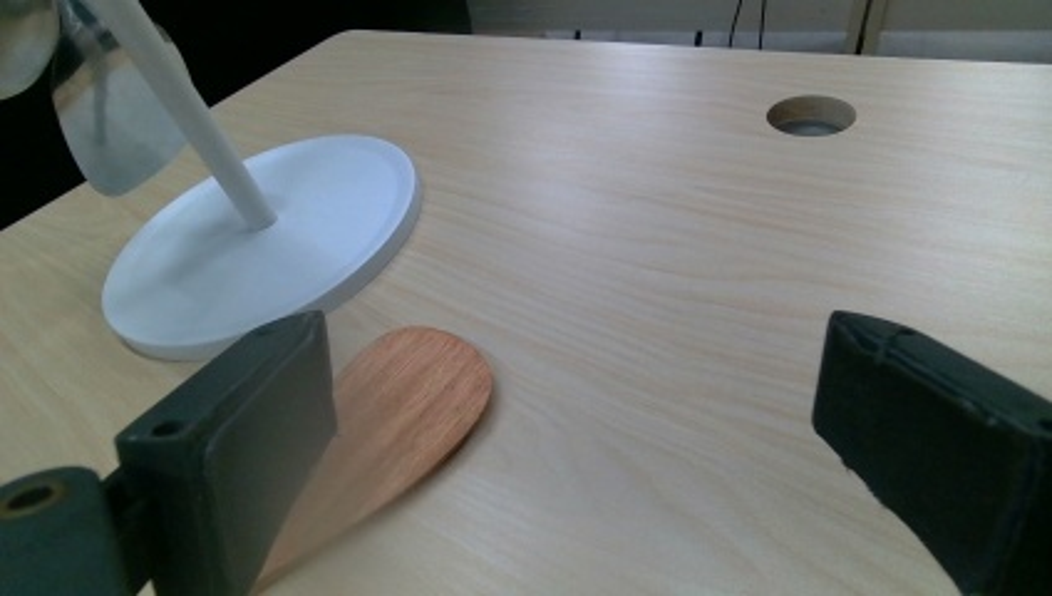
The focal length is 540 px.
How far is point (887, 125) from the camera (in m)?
0.31
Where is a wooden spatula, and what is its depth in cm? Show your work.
Pixel: (398, 423)
Edge pixels: (289, 521), (466, 344)
Span in the image = √((466 − 289)² + (521 − 344)²) = 250 px
Physical span ≈ 9.9 cm
Depth = focal length × physical span / span in the image = 540 × 9.9 / 250 = 21.4 cm
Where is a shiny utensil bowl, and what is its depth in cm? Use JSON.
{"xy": [105, 117], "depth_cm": 29.8}
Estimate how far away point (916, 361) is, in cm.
7.2
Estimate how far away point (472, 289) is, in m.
0.28
